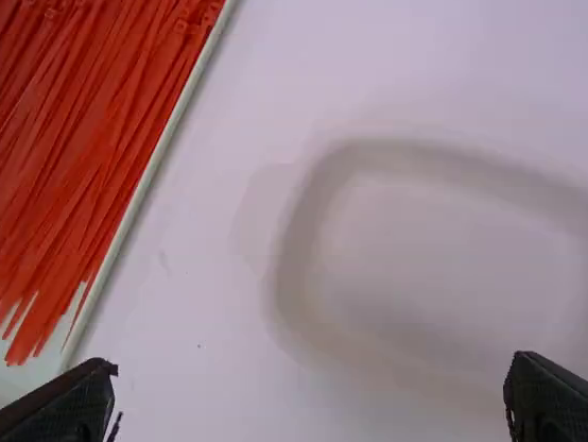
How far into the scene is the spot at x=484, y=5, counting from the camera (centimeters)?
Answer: 28 centimetres
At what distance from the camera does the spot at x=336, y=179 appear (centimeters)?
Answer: 27 centimetres
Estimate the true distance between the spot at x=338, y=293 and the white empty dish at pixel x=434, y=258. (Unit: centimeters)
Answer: 6 centimetres
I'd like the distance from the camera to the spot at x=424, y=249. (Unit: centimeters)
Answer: 25 centimetres
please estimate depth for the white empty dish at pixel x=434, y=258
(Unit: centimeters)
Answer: 25 centimetres
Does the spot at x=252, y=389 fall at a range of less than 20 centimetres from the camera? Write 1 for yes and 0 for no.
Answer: 0
